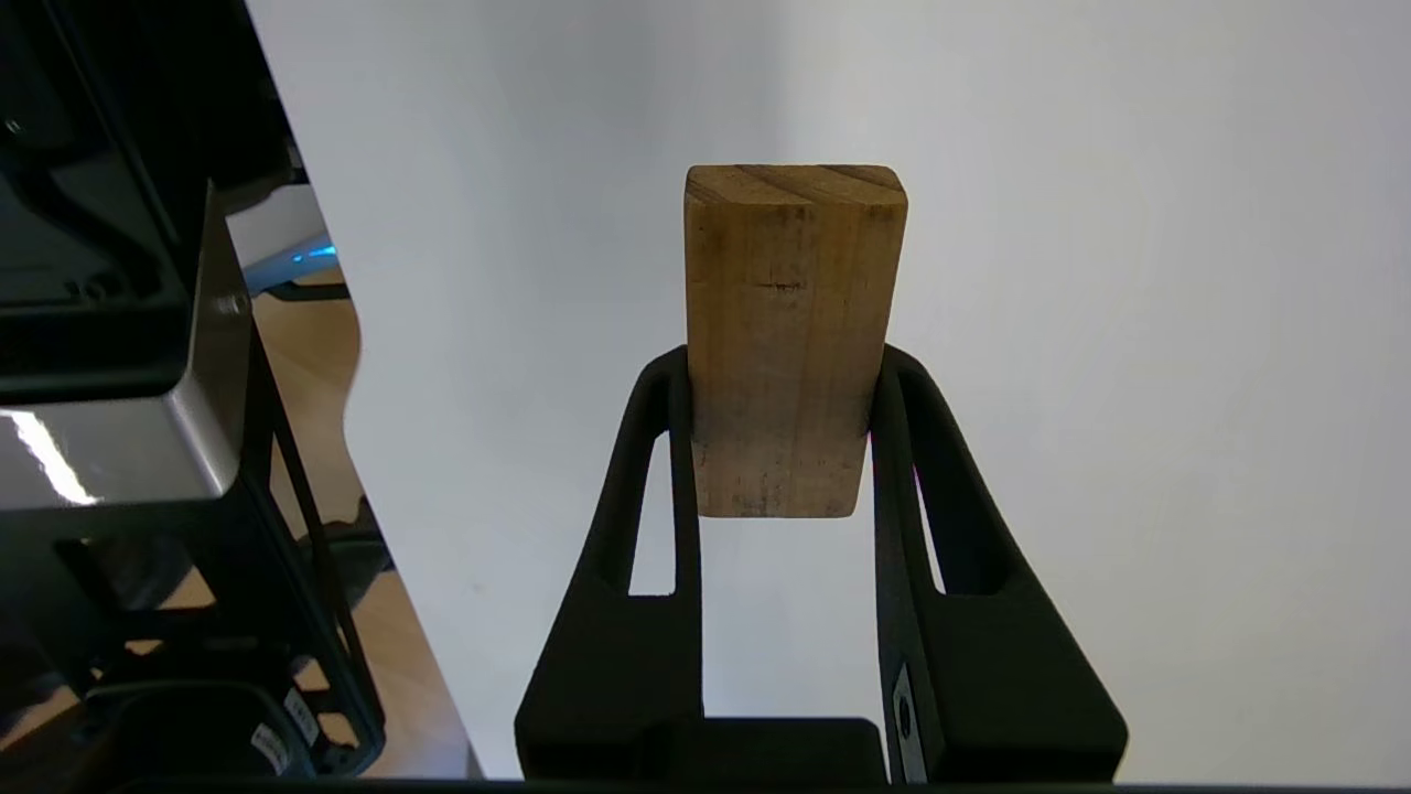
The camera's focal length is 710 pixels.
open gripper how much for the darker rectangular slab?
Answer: Close to 0.028 m.
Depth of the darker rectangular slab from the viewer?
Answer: 0.102 m, roughly.
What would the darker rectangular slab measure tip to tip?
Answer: 0.057 m end to end.
